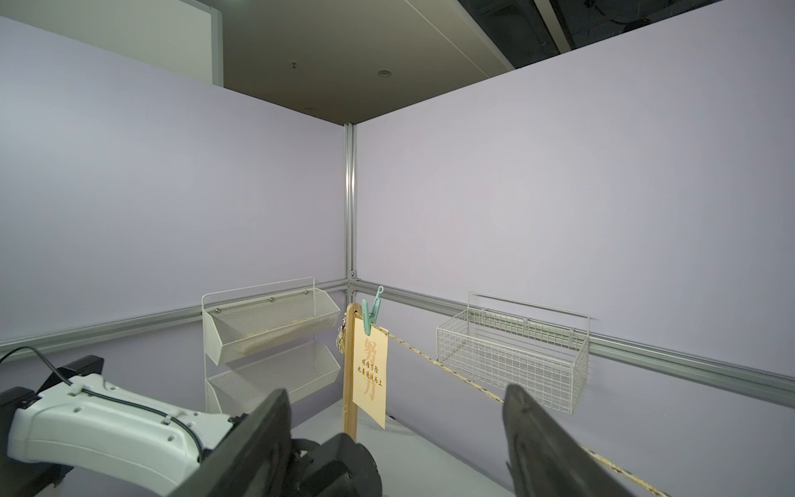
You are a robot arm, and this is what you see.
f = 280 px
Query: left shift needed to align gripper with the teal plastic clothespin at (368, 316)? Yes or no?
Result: yes
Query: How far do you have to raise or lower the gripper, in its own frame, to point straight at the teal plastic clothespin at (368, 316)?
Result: 22.3 cm down
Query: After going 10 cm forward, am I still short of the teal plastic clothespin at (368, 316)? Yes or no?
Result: yes
